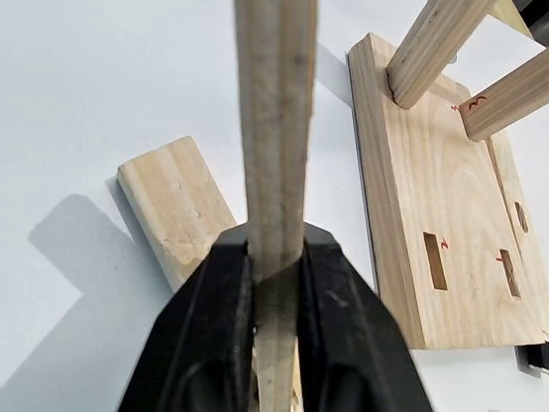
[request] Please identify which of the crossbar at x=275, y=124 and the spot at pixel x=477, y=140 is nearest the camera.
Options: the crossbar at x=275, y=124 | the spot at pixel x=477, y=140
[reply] the crossbar at x=275, y=124
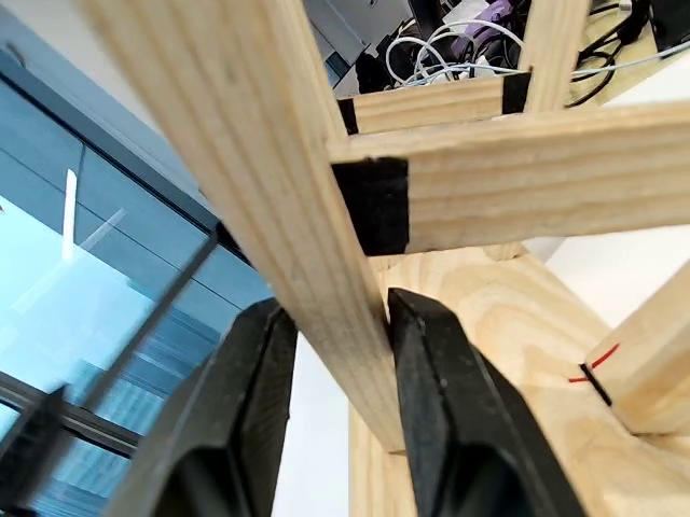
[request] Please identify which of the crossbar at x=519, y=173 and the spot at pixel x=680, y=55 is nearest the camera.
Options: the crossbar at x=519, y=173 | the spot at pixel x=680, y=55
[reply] the crossbar at x=519, y=173
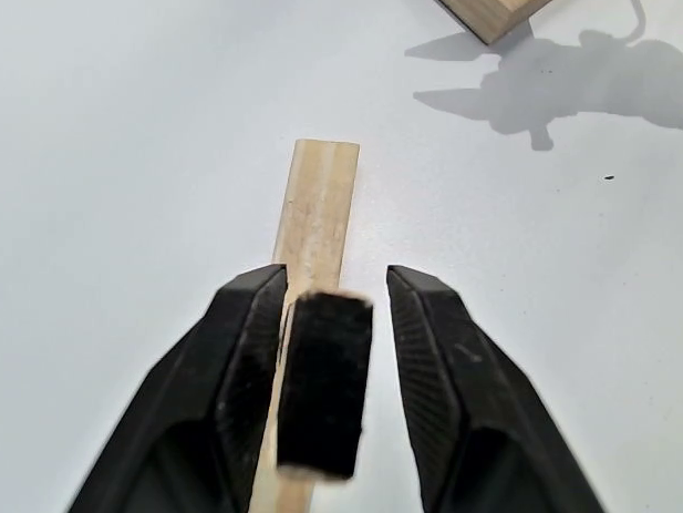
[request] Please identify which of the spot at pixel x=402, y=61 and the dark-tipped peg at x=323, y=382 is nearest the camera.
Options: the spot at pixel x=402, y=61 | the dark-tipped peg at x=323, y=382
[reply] the dark-tipped peg at x=323, y=382
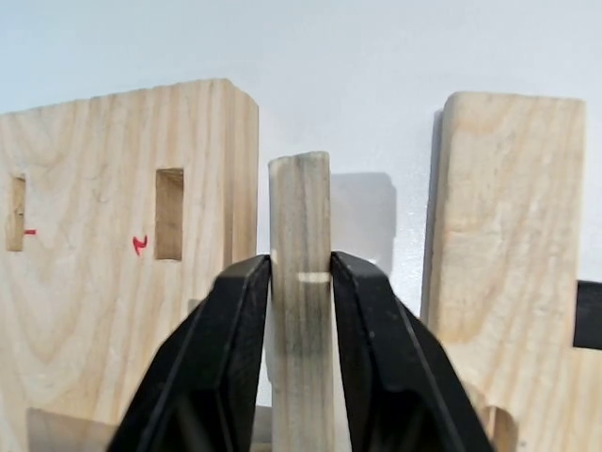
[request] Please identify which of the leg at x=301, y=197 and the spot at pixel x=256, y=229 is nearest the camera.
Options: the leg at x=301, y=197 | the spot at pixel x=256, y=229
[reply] the leg at x=301, y=197
